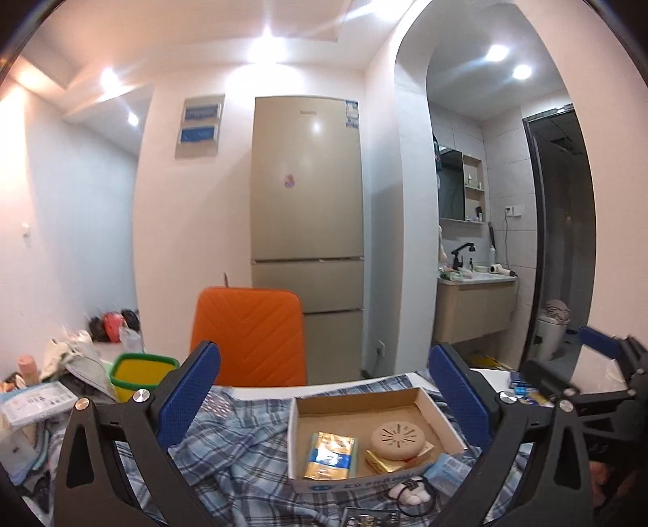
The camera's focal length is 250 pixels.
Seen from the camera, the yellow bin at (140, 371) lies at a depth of 36 centimetres.
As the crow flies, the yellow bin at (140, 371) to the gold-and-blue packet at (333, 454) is 39 centimetres.
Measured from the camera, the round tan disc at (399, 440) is 28 centimetres away.
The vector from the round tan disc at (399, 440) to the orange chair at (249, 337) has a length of 51 centimetres.
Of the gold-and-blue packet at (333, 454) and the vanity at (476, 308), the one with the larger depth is the vanity.
